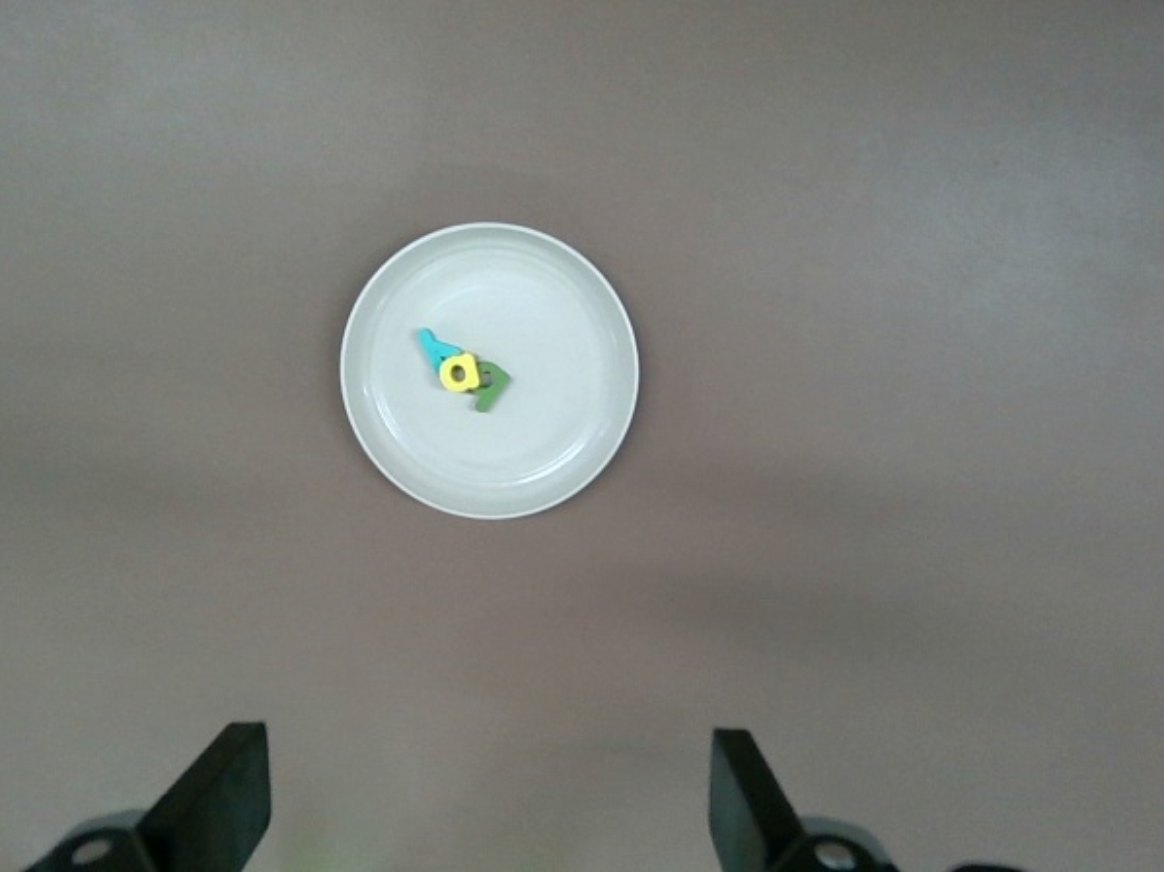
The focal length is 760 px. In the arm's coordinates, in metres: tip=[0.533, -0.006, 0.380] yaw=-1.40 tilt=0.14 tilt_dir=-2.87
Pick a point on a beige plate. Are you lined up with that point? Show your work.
Beige plate: pixel (561, 438)
Spot straight below the gripper: (517, 420)
Offset right in the picture ≈ 0.031 m
Offset up in the picture ≈ -0.013 m
Picture right, in the arm's axes = (cos(yaw), sin(yaw)) = (cos(-1.40), sin(-1.40)) = (0.170, -0.985)
Picture up, in the arm's axes = (-sin(yaw), cos(yaw)) = (0.985, 0.170)
Move = offset right × picture right + offset up × picture up = 0.031 × (0.170, -0.985) + (-0.013) × (0.985, 0.170) = (-0.008, -0.033) m
Target = tip + move = (0.533, -0.006) + (-0.008, -0.033) = (0.525, -0.039) m
Distance to move = √((-0.008)² + (-0.033)²) = 0.034 m
Lined up (within 0.02 m)? 0.034 ≥ 0.02, so no
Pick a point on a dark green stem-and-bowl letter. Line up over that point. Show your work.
Dark green stem-and-bowl letter: pixel (489, 392)
Spot straight below the gripper: (517, 420)
Offset right in the picture ≈ -0.019 m
Offset up in the picture ≈ 0.021 m
Picture right, in the arm's axes = (cos(yaw), sin(yaw)) = (cos(-1.40), sin(-1.40)) = (0.170, -0.985)
Picture up, in the arm's axes = (-sin(yaw), cos(yaw)) = (0.985, 0.170)
Move = offset right × picture right + offset up × picture up = -0.019 × (0.170, -0.985) + 0.021 × (0.985, 0.170) = (0.017, 0.022) m
Target = tip + move = (0.533, -0.006) + (0.017, 0.022) = (0.550, 0.016) m
Distance to move = √(0.017² + 0.022²) = 0.028 m
Already lined up (within 0.02 m)? 0.028 ≥ 0.02, so no
